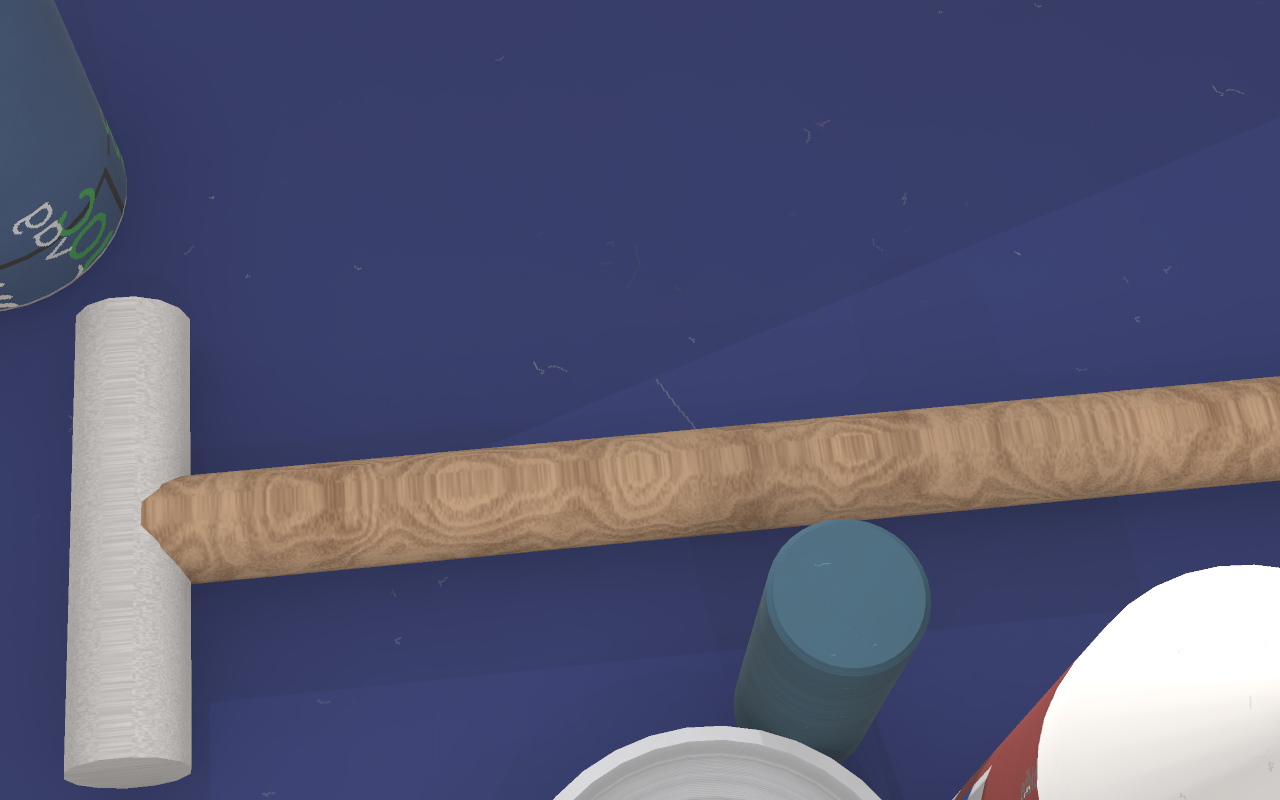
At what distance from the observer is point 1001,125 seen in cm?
47.0

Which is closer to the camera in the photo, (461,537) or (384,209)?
(461,537)

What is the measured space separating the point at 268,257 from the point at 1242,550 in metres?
0.25

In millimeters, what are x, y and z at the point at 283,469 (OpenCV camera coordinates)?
(-82, 16, 399)

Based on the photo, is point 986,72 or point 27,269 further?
point 986,72

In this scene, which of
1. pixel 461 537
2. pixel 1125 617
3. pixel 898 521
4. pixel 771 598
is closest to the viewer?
pixel 1125 617

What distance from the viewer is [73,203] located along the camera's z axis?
41.7 cm

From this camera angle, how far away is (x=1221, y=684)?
24.6 cm

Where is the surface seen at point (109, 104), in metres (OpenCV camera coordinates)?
(-0.141, -0.079, 0.465)

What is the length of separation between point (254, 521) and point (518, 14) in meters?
0.17

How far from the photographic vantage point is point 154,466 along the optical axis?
1.296 ft

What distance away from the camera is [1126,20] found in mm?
487

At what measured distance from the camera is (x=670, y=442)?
1.318 feet

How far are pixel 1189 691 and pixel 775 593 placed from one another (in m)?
0.09

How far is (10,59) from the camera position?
0.37 meters

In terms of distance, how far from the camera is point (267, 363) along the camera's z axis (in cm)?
43.4

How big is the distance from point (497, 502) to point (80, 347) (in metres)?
0.11

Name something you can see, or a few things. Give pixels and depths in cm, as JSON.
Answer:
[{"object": "cylinder", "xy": [832, 635], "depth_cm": 32.4}]
